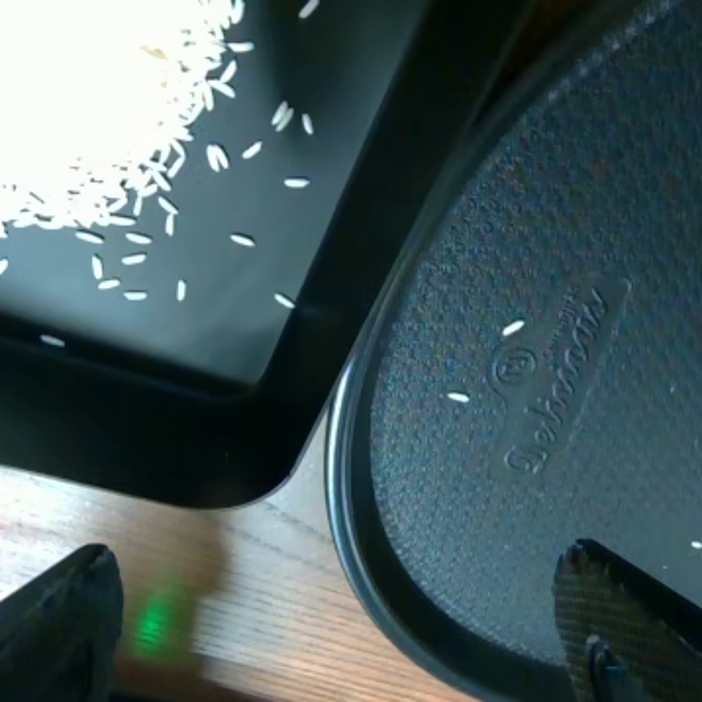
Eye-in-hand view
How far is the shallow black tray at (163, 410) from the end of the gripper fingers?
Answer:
12.1 cm
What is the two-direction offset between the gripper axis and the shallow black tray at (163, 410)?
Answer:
left: 5.5 cm, then down: 3.4 cm
